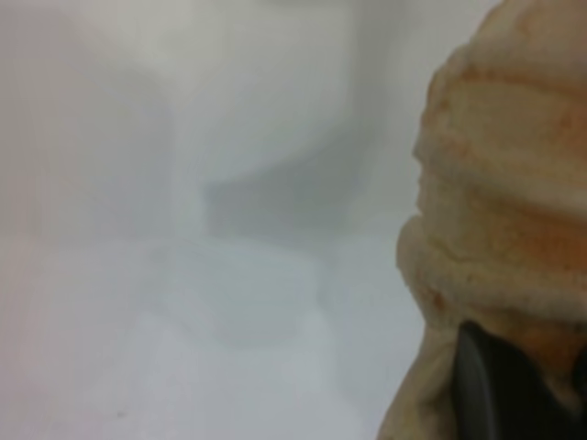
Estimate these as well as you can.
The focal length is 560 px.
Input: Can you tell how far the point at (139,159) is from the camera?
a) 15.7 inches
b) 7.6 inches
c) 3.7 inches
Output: b) 7.6 inches
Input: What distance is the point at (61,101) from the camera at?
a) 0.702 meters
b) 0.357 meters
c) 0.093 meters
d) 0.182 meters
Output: d) 0.182 meters
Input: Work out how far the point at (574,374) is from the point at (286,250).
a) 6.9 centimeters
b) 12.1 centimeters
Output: b) 12.1 centimeters
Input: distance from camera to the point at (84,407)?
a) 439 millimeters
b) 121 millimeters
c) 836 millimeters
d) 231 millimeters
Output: d) 231 millimeters
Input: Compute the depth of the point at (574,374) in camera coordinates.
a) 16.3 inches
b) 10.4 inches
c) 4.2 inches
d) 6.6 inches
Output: c) 4.2 inches
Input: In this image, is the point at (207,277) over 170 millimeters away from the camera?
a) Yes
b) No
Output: a) Yes
